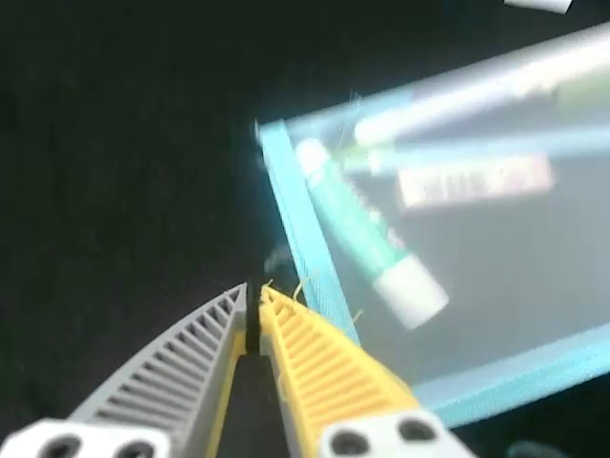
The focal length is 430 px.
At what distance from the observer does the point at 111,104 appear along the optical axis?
0.208 metres

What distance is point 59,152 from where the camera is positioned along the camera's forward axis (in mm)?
202

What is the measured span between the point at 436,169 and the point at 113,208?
5.59 inches

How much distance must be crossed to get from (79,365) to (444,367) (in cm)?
14.4

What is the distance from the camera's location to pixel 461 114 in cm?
19.4

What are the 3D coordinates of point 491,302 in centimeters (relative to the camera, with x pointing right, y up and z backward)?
(7.8, -3.2, -17.3)

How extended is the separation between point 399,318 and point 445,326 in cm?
1.8

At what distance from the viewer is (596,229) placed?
7.02 inches

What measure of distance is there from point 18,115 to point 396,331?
0.659ft

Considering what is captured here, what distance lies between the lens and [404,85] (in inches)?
7.88

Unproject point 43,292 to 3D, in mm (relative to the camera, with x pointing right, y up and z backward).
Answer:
(-106, -29, -183)

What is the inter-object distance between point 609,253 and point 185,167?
18.2 centimetres

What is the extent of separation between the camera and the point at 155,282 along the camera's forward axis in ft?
0.595

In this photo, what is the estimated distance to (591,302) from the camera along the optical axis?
171mm

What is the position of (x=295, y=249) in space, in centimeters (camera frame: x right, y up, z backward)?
(0.0, -1.1, -18.1)

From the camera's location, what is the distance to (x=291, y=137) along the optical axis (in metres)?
0.195

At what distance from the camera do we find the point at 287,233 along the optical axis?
0.602 feet

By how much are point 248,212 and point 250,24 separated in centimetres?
9.8
